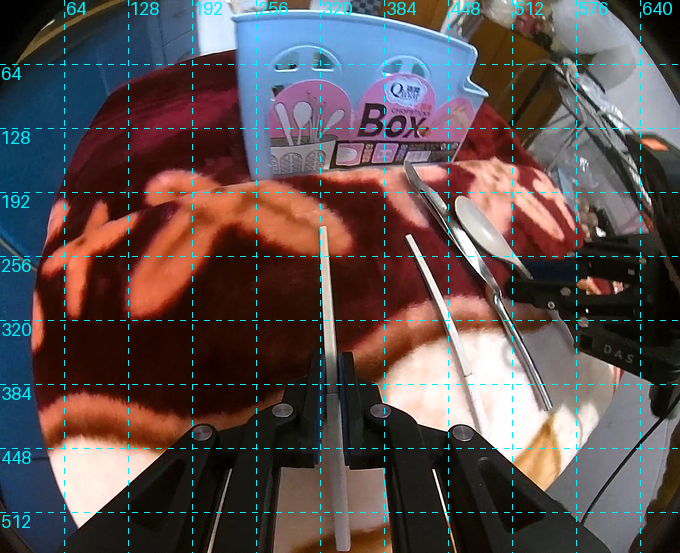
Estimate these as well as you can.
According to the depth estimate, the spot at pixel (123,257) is 122 mm from the camera.
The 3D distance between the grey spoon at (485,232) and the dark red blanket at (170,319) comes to 203 mm.
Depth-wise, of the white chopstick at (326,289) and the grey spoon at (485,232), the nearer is the white chopstick.
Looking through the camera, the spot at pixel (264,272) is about 133 mm away.
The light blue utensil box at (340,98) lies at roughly 122 mm from the camera.
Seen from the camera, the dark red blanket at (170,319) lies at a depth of 116 mm.
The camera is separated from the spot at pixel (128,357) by 105 mm.
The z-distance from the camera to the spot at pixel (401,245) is 152 mm.
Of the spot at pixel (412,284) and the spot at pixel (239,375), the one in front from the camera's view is the spot at pixel (239,375).
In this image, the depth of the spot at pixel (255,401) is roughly 111 mm.
